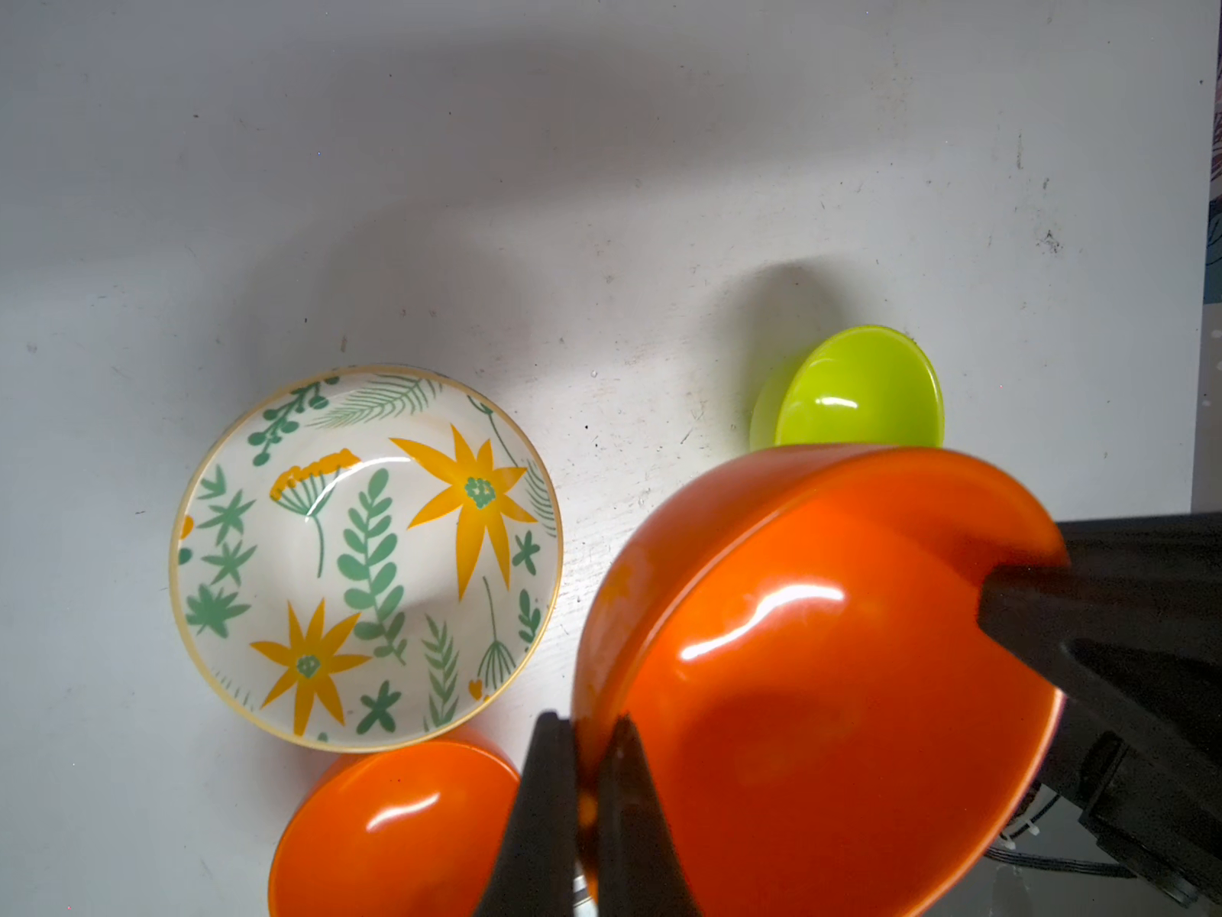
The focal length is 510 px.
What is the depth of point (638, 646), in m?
0.076
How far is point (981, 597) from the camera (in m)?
0.113
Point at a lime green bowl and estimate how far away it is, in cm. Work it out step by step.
Position in the image: (856, 393)
Opposite edges: (762, 388), (938, 385)
Span in pixels = √((938 - 762)² + (388 - 385)²) = 176 px
Physical span ≈ 10.0 cm
Depth = focal length · physical span / span in pixels = 510 · 10.0 / 176 = 29.0 cm
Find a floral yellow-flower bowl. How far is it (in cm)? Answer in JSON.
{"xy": [367, 536], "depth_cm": 21.1}
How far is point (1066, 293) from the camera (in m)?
0.386
